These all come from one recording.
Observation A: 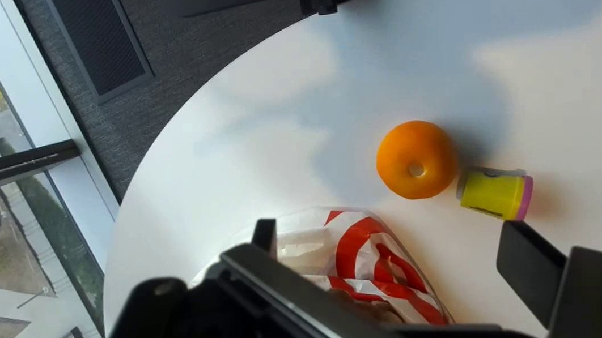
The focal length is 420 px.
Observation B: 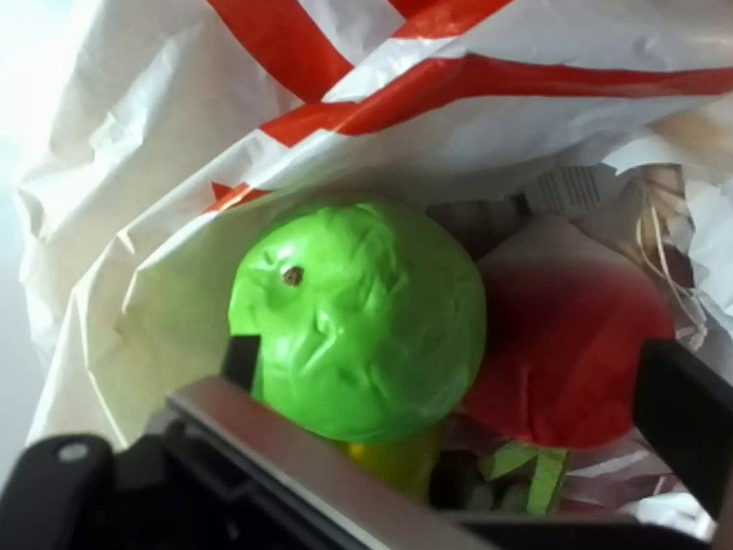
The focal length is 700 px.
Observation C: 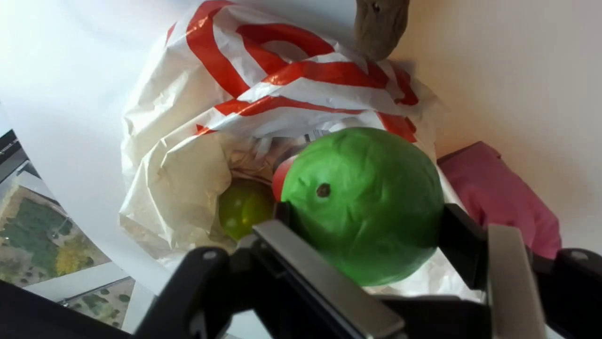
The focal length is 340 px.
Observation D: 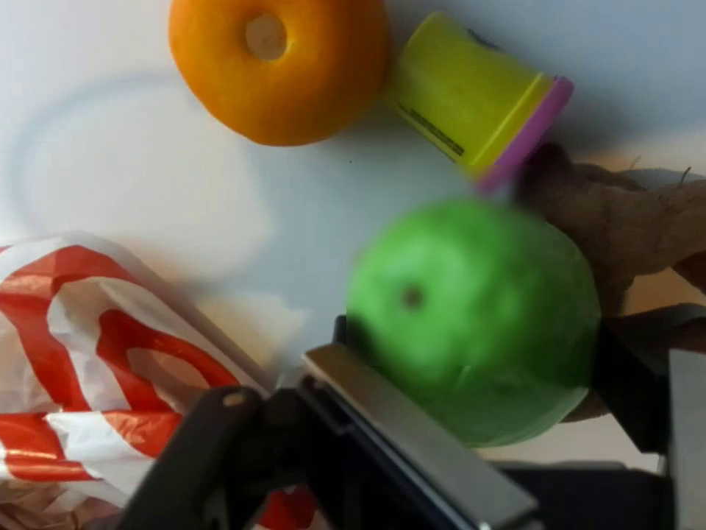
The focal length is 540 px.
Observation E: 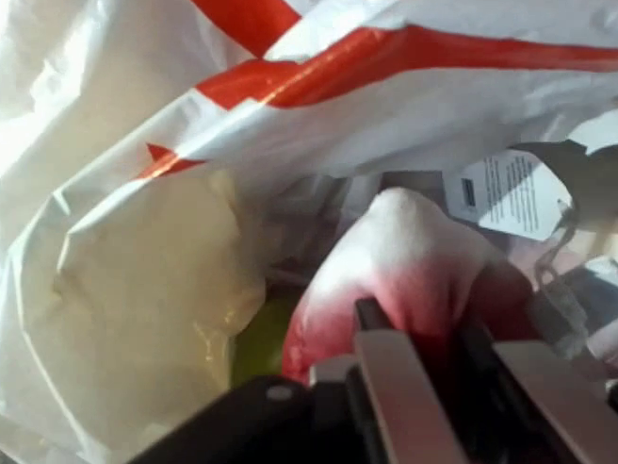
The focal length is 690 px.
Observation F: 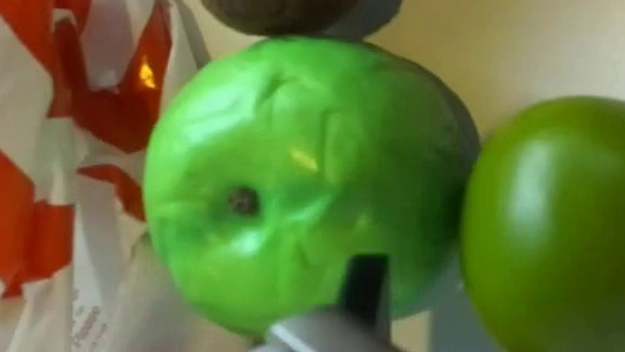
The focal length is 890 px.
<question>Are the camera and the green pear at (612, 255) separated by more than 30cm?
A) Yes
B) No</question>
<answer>B</answer>
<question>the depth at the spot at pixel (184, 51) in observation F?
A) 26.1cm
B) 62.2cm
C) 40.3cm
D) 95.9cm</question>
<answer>A</answer>
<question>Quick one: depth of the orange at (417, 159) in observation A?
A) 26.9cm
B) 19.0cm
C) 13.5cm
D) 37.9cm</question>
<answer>D</answer>
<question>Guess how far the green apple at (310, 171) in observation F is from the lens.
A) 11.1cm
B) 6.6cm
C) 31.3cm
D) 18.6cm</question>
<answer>D</answer>
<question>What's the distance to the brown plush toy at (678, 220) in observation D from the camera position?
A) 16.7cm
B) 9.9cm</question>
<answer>A</answer>
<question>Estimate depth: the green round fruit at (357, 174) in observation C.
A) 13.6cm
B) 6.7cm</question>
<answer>A</answer>
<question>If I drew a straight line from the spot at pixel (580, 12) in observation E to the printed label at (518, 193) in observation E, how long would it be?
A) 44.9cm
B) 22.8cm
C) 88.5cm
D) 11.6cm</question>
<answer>D</answer>
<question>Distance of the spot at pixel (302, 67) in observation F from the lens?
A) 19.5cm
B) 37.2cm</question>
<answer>A</answer>
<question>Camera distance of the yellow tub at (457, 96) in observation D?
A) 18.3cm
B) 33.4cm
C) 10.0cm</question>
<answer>A</answer>
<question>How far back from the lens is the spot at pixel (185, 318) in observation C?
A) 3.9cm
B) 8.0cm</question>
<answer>B</answer>
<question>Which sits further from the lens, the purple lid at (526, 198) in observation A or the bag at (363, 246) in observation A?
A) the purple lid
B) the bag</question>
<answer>B</answer>
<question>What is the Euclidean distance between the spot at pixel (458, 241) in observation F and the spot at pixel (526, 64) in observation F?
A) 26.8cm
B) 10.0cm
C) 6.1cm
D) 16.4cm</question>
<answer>C</answer>
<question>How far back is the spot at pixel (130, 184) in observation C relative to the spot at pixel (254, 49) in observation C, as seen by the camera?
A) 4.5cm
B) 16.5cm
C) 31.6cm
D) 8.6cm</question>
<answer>D</answer>
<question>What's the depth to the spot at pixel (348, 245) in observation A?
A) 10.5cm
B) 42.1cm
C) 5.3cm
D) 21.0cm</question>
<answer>B</answer>
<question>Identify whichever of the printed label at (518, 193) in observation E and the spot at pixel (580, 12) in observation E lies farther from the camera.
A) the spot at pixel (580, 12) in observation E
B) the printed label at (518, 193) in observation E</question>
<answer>B</answer>
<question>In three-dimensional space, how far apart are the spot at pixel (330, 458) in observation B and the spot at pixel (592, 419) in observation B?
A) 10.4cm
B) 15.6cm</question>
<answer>B</answer>
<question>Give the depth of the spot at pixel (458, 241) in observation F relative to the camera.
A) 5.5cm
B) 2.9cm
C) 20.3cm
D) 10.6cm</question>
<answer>C</answer>
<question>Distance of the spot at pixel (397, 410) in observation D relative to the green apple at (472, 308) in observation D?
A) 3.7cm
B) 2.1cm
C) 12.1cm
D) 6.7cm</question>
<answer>A</answer>
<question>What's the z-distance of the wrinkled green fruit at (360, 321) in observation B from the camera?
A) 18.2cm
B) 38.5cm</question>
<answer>A</answer>
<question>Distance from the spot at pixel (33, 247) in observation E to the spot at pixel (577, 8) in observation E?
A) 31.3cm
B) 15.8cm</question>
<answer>B</answer>
